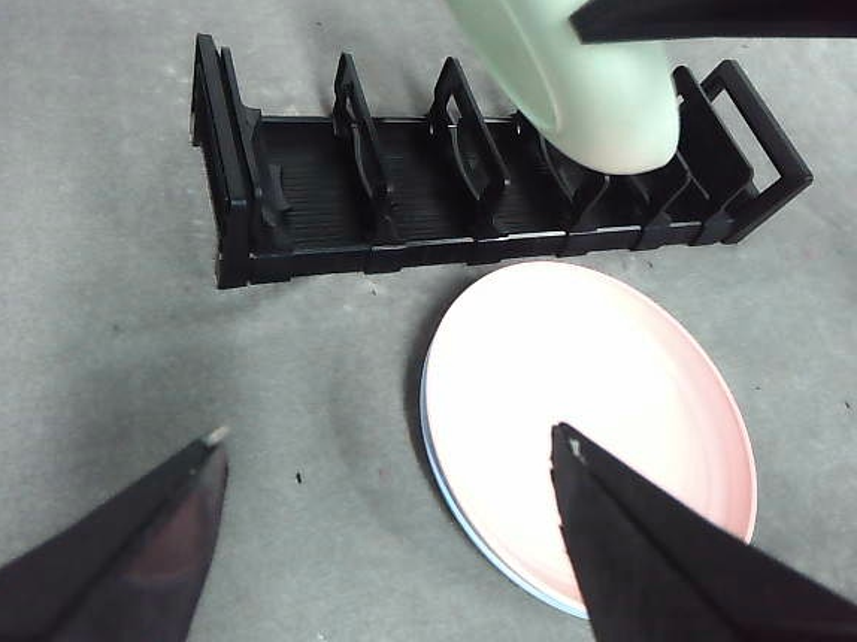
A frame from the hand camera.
Query: Would you need to slide right to line up with the black rack at column 351, row 190?
Result: no
Query: Would you need to slide right to line up with the pink plate at column 544, row 344?
Result: yes
Query: Along the gripper's pointing direction, would the pink plate at column 544, row 344 lie beyond a 10 centimetres advance?
Result: yes
Query: In the direction the fingers point, how far is the black rack at column 351, row 190 ahead of the jaws in cm? Number only.
Result: 33.0
